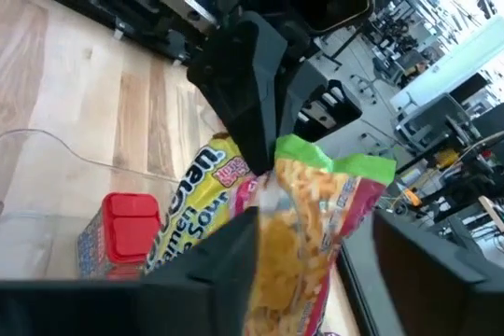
the red box located at (132, 222) offset left or right of the gripper: left: 14.8cm
required lateral move for the yellow soup packet located at (191, 224): left
measured depth of the red box located at (132, 222): 26.4cm
remaining TCP advance to the yellow soup packet located at (191, 224): 3.6cm
